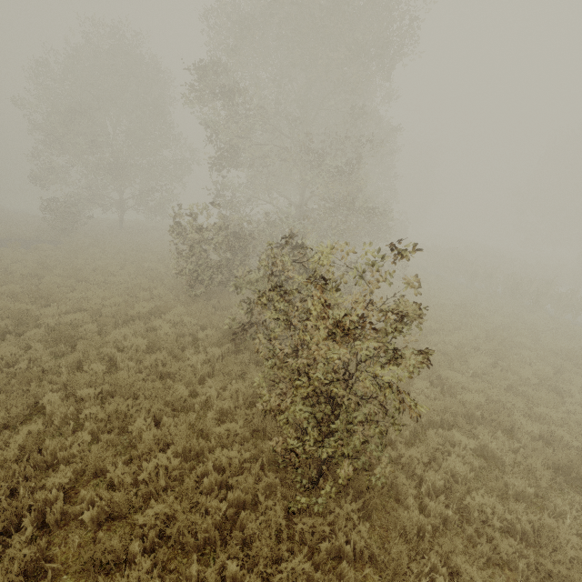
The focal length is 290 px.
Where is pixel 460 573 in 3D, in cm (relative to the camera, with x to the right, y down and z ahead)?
(236, 393, 405)

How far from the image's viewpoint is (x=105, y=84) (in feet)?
69.2

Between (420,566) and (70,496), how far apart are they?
5.38 meters

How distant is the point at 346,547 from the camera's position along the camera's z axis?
4082 mm

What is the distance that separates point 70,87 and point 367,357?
28722 mm

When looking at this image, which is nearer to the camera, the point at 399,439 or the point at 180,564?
the point at 180,564

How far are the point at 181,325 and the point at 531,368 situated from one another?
471 inches

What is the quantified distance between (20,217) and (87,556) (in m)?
34.1

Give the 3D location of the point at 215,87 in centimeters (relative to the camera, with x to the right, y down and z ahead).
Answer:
(-378, -1012, 1449)

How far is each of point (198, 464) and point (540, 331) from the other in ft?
50.4

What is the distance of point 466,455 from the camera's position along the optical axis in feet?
19.7

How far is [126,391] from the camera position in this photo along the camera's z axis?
6672 millimetres

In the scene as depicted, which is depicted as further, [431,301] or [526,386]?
[431,301]

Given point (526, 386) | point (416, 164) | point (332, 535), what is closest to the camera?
point (332, 535)

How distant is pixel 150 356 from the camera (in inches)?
307

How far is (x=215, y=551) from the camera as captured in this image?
4.13m

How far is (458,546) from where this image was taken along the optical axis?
13.3ft

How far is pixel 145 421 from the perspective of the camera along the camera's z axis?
20.0 feet

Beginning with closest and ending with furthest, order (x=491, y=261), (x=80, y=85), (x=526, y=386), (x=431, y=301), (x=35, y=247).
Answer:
(x=526, y=386)
(x=431, y=301)
(x=35, y=247)
(x=80, y=85)
(x=491, y=261)

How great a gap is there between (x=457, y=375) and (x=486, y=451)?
2518 mm

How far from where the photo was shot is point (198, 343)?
9.67 meters

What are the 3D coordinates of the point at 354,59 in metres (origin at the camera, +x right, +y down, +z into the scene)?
(3.18, -11.66, 14.66)

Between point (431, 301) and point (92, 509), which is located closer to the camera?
point (92, 509)
